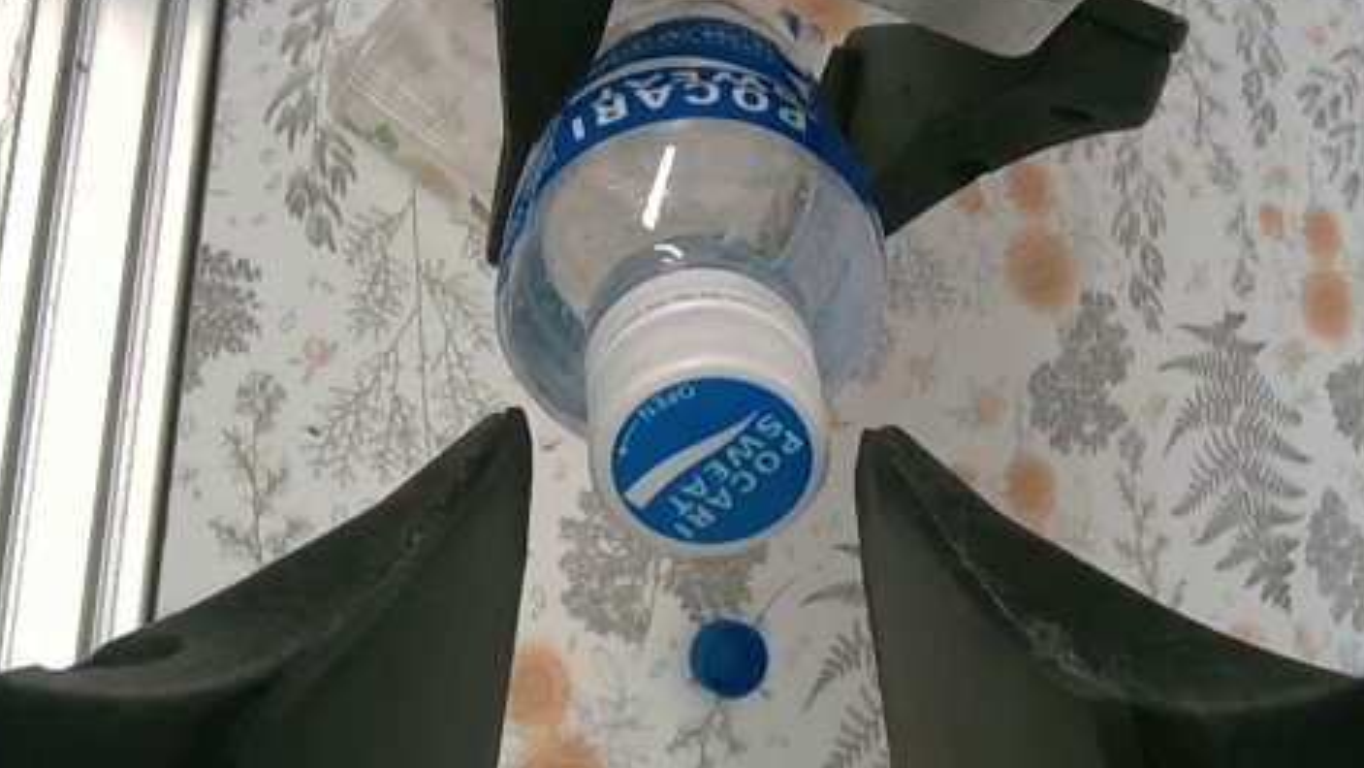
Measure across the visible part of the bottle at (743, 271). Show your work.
Physical size ≈ 6.0 cm
Opposite edges: (520, 192), (876, 319)
Size in pixels = √((876 − 520)² + (319 − 192)²) = 378 px
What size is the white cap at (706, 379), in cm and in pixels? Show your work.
Physical size ≈ 3.7 cm
Opposite edges: (701, 268), (714, 553)
Size in pixels = √((714 − 701)² + (553 − 268)²) = 285 px
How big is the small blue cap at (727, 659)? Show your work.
Physical size ≈ 3.2 cm
Opposite edges: (702, 685), (757, 629)
Size in pixels = √((757 − 702)² + (685 − 629)²) = 78 px
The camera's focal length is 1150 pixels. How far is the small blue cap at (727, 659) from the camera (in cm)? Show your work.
Distance from the camera = focal length × physical size / size in pixels = 1150 × 3.2 / 78 = 47.2 cm
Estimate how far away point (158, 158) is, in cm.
42.2
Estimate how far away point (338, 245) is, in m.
0.441
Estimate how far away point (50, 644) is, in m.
0.385
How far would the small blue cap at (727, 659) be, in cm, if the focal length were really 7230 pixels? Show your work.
Distance from the camera = focal length × physical size / size in pixels = 7230 × 3.2 / 78 = 296.6 cm
